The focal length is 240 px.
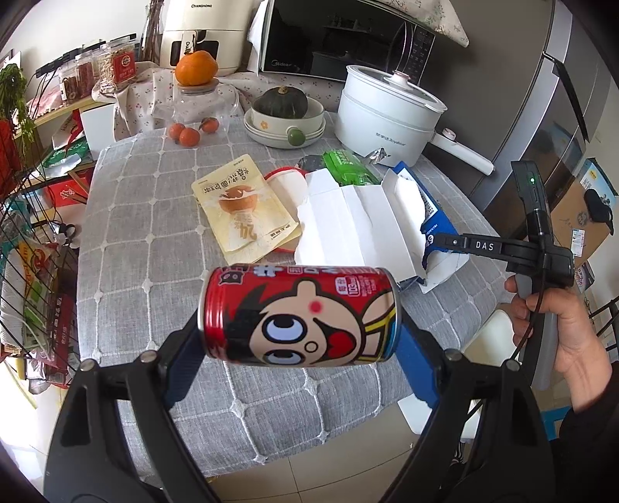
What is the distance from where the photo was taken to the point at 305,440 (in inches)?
7.03

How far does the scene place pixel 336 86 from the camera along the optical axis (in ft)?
1.77

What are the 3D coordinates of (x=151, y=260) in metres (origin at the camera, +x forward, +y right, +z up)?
(0.240, -0.174, -0.020)

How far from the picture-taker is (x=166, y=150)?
0.38 m

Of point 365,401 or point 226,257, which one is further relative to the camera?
point 226,257

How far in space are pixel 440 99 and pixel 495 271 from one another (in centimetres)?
63.7

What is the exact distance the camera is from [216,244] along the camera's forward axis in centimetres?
27.8

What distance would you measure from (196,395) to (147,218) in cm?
23.5

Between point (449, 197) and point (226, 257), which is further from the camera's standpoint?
point (449, 197)

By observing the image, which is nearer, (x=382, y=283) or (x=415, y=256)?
(x=382, y=283)

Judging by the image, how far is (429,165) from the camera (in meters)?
0.54

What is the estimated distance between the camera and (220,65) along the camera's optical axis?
18.24 inches

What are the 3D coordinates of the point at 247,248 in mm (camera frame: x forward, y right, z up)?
(266, -60, -5)

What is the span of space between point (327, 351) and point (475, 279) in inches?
14.66

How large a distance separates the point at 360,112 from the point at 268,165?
209 millimetres

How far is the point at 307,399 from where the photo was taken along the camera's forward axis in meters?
0.18

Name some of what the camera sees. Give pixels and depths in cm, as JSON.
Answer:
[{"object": "pale yellow snack bag", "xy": [248, 209], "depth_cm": 29.0}, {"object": "red drink can", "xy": [299, 315], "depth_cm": 8.8}]

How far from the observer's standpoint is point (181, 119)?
37.7cm
